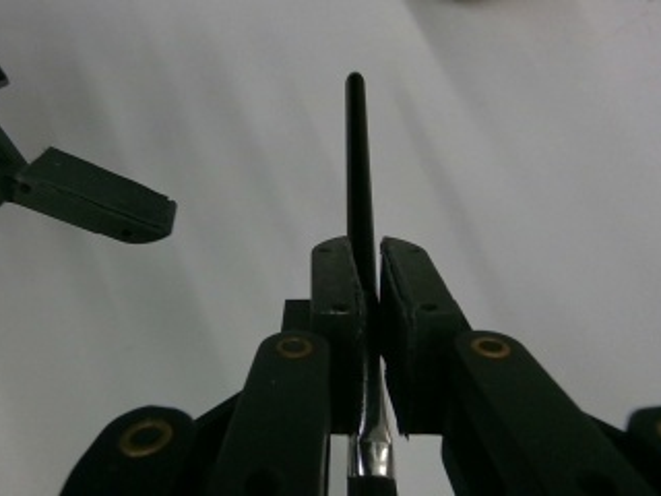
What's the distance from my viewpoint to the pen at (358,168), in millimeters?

about 119 millimeters

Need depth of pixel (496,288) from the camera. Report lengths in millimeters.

about 219 millimeters

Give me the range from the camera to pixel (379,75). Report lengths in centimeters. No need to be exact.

about 24 centimeters

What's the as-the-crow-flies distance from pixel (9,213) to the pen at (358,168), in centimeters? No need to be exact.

about 19 centimeters

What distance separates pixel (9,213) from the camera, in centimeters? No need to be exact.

about 21 centimeters

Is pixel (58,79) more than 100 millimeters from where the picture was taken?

yes

